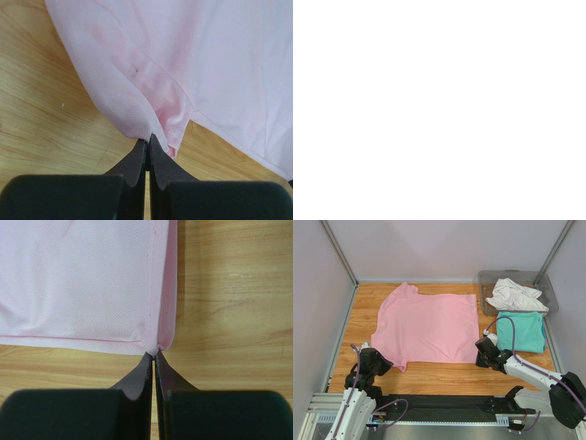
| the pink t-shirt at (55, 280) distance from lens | 17cm. |
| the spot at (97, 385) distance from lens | 20cm. |
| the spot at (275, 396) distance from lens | 3cm. |
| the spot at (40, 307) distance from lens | 18cm. |
